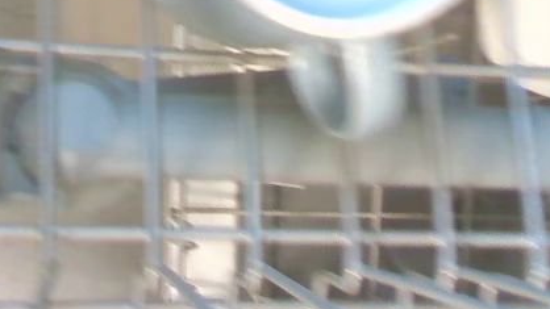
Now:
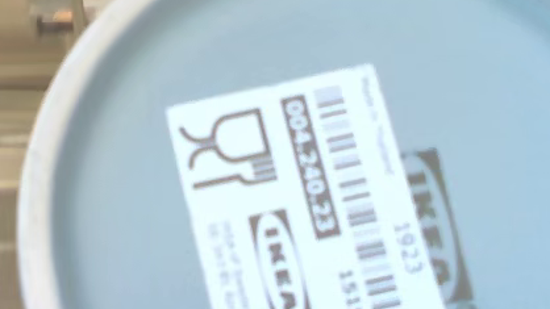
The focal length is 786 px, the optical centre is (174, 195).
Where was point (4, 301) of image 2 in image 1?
[16, 18]
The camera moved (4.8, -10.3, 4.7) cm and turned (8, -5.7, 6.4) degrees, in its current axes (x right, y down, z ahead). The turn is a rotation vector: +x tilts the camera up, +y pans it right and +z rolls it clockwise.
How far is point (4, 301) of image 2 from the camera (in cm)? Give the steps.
Match in image 1: (16, 18)
Lens distortion: small
Without the rotation = (16, 18) rotated by (-8, 5.7, -6.4) degrees = (86, 146)
Disparity in y = 146 - 301 = -155 px
Pixels from centre = 146 - 195 = -49 px
Depth = (focal length * move down - pixels from centre * move ahead) / disparity = (786 * (-10.3) - (-49) * 4.7) / (-155) = (-8095.8 - (-230.3)) / (-155) = -7865.5 / (-155) = 50.7 cm
